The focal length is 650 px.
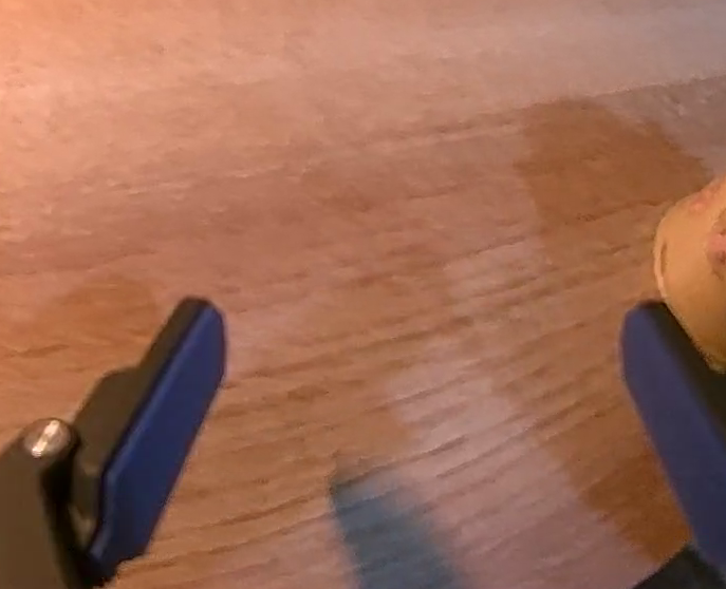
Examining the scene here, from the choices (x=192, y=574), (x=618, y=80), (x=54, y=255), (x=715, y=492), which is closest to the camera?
(x=715, y=492)

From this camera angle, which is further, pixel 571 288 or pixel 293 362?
pixel 571 288

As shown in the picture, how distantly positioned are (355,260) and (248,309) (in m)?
0.032

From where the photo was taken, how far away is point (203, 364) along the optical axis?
11.0cm

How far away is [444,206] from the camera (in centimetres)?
18.7

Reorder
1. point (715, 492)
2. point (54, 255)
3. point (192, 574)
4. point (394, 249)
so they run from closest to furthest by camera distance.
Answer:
point (715, 492) → point (192, 574) → point (54, 255) → point (394, 249)

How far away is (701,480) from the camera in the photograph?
8.1 centimetres

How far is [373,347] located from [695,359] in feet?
0.283

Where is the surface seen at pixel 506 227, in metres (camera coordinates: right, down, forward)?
(0.043, -0.019, 0.189)

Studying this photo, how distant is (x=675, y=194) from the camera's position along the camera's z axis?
213 mm

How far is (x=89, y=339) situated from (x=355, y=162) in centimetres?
9.1

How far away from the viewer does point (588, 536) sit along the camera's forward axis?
0.153 m

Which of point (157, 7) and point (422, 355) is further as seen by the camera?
point (157, 7)

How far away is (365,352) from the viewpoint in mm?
162

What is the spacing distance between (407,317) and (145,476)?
3.74 inches

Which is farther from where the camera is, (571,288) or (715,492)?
(571,288)

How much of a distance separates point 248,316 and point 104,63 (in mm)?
92

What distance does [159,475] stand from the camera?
0.297 ft

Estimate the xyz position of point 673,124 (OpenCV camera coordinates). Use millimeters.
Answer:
(123, -64, 230)

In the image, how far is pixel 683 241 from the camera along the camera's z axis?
183 millimetres

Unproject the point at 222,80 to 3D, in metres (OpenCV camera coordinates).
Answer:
(-0.044, -0.064, 0.187)

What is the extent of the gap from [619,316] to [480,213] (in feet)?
0.173

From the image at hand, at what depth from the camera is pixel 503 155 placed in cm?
20.1
